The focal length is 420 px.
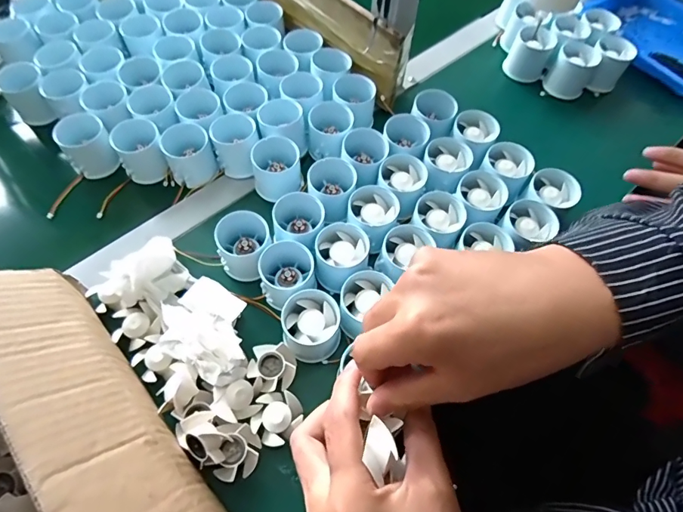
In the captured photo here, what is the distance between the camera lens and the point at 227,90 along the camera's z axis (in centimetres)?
51.5

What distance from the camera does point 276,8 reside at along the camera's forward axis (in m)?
0.599

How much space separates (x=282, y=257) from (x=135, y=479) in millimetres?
224

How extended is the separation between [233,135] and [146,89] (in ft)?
0.423

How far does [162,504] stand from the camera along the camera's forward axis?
0.903 feet

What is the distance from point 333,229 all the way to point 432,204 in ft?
0.371

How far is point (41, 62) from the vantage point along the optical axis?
1.734 feet

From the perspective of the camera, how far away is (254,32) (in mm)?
577

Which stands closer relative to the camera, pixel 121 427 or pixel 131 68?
pixel 121 427

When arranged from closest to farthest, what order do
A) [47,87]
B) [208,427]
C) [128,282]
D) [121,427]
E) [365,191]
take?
[121,427]
[208,427]
[128,282]
[365,191]
[47,87]

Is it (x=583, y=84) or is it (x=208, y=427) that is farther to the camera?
(x=583, y=84)

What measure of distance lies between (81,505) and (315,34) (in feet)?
1.838

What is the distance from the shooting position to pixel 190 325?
1.263ft

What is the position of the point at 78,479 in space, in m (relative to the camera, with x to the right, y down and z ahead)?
(-0.159, 0.135, 0.256)

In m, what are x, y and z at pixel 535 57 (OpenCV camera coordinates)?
(0.265, -0.271, 0.579)

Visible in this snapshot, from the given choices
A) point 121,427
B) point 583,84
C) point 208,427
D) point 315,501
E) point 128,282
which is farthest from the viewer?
point 583,84

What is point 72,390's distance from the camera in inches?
11.67

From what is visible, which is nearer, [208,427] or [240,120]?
[208,427]

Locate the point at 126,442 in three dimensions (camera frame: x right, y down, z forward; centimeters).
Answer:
(-14.8, 12.9, 29.2)

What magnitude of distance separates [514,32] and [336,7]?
27.1 cm

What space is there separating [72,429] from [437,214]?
0.358 meters

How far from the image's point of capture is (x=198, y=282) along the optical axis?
1.339 ft

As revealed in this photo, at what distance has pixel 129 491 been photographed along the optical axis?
269mm
